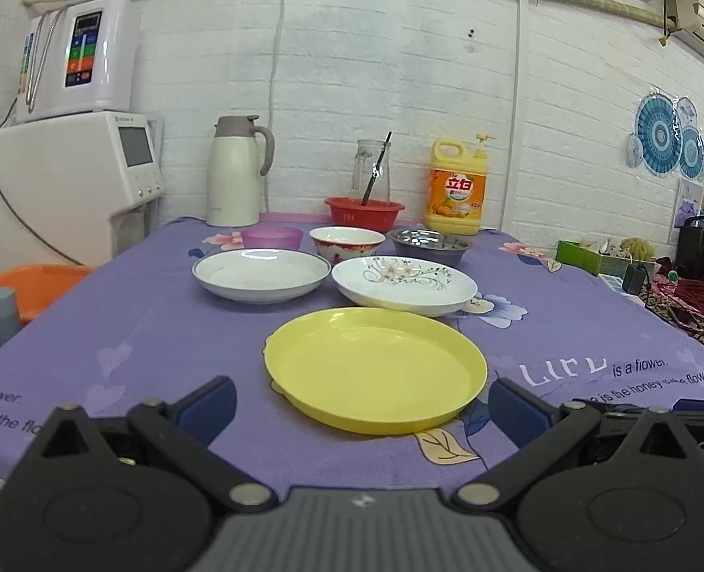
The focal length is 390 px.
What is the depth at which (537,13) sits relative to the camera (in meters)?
0.865

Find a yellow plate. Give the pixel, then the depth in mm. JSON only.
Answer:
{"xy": [376, 369], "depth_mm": 328}

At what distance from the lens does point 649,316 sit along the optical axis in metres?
0.475

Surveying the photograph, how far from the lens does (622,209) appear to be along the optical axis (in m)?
1.118

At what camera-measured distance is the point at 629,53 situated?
36.26 inches

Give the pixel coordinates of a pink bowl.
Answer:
[271,237]

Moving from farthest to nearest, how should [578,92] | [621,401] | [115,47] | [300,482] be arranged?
[578,92]
[115,47]
[621,401]
[300,482]

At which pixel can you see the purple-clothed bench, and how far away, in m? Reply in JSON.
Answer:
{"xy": [93, 336], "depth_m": 0.329}

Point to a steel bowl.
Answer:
(429, 246)

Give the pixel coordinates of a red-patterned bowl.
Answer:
[347, 243]

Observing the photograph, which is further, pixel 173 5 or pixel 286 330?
pixel 173 5

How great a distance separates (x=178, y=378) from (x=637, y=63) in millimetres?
1580

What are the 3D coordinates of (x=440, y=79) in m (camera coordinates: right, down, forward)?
(0.235, -0.557, 0.928)

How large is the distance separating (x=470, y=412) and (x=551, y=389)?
3.60 inches

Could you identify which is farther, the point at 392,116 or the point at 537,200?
the point at 537,200

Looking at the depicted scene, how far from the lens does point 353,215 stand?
844 mm

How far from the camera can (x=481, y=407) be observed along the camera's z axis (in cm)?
27.8

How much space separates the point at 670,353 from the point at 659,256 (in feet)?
4.007

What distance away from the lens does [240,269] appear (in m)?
0.525

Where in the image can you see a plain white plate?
(261, 281)

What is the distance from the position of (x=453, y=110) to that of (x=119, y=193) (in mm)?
856

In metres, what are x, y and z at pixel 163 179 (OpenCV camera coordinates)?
(-0.503, -0.282, 0.926)

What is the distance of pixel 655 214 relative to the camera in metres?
1.143
